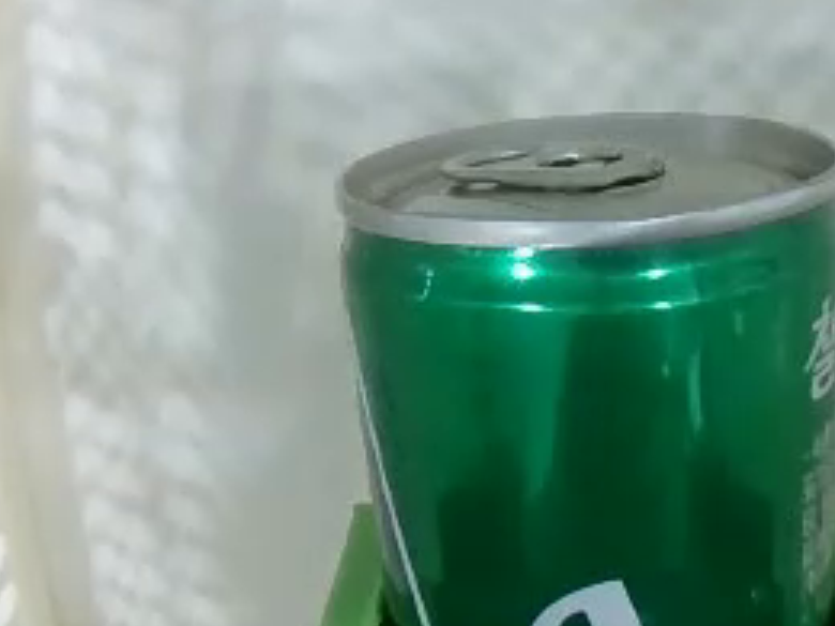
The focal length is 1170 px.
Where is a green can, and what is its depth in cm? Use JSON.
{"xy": [598, 300], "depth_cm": 10.0}
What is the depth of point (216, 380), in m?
0.213
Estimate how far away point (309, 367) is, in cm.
21.2
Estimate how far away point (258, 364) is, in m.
0.212
